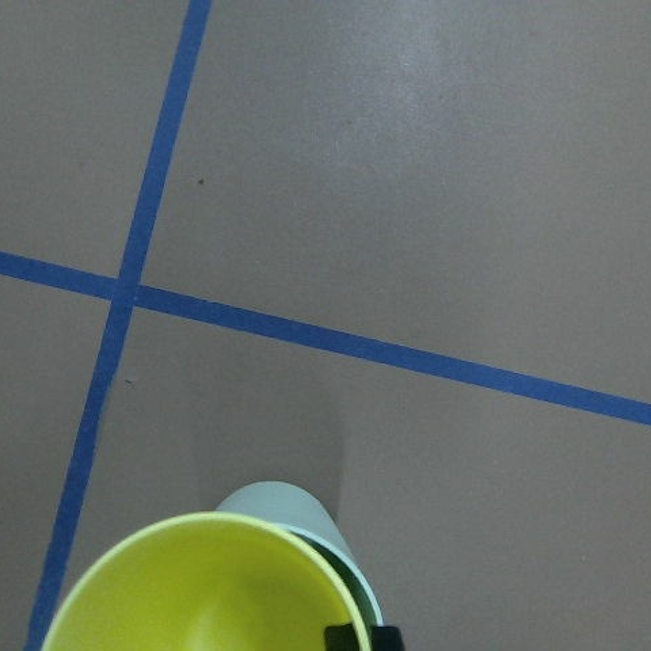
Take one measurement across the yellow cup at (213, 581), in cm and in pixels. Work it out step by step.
True size ~ 6.4 cm
Opposite edges: (79, 581), (341, 581)
Size in the image = 341 - 79 = 262 px
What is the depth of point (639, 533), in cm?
29.5
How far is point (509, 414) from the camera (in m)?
0.29
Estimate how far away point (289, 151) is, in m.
0.29
